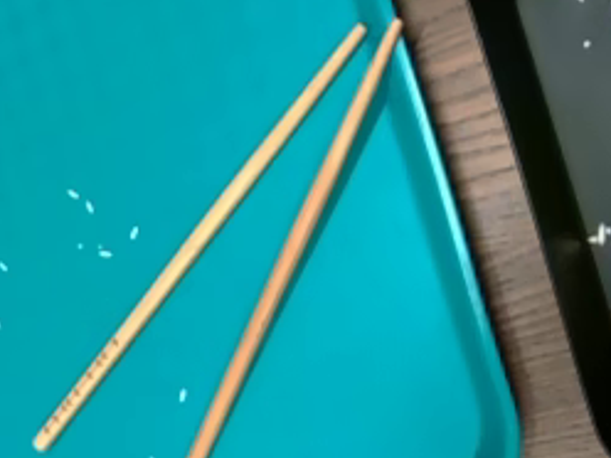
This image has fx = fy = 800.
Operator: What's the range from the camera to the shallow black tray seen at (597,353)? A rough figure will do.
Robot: about 27 cm
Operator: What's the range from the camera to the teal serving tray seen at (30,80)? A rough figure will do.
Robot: about 36 cm
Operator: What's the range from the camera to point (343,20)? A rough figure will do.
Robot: about 30 cm
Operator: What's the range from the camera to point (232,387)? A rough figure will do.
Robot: about 33 cm
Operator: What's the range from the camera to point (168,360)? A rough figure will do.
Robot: about 34 cm
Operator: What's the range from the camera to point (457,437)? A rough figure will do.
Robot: about 30 cm
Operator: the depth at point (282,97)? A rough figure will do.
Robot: about 31 cm
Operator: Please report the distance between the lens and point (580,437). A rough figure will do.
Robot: about 28 cm
